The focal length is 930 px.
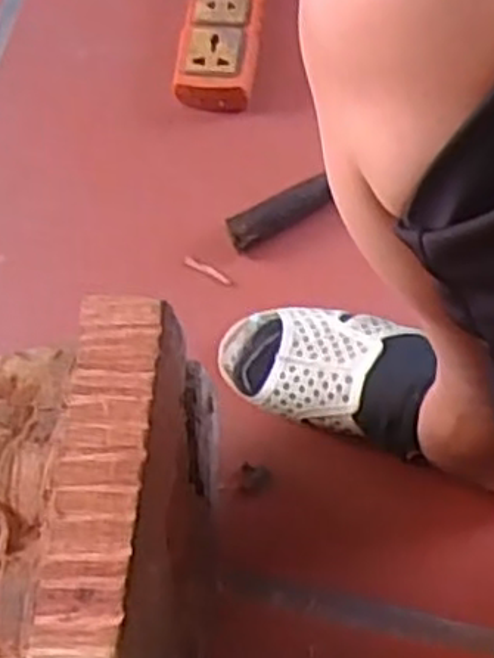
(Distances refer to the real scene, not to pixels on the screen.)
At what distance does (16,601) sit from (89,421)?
0.088m

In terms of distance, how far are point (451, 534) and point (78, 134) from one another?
439 millimetres

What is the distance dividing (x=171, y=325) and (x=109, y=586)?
135mm

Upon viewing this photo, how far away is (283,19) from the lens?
773 millimetres

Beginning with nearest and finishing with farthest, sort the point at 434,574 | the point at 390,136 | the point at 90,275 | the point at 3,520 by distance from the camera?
1. the point at 390,136
2. the point at 3,520
3. the point at 434,574
4. the point at 90,275

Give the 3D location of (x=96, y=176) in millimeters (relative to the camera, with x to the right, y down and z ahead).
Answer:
(-122, -125, 759)

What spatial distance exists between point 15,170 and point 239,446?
30.1cm

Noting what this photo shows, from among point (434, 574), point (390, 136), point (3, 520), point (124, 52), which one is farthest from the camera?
point (124, 52)

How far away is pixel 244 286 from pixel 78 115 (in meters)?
0.220

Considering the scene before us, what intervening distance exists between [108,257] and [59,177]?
86mm

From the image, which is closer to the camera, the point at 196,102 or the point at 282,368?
the point at 282,368

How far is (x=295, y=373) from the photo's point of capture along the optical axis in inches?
25.27

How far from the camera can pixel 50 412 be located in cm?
47.9

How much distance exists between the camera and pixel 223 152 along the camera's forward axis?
752 mm

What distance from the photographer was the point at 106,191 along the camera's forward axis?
0.754 m

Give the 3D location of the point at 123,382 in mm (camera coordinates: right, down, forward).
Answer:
(-61, 26, 464)

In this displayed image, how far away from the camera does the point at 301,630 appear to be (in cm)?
62.4

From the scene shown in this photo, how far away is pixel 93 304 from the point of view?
0.479 m

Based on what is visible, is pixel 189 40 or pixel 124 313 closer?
pixel 124 313

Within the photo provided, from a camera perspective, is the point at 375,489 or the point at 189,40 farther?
the point at 189,40

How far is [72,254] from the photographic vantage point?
734 mm

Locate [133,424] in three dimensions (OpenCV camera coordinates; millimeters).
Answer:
(-55, 46, 456)

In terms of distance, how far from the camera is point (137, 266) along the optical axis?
72.8 centimetres
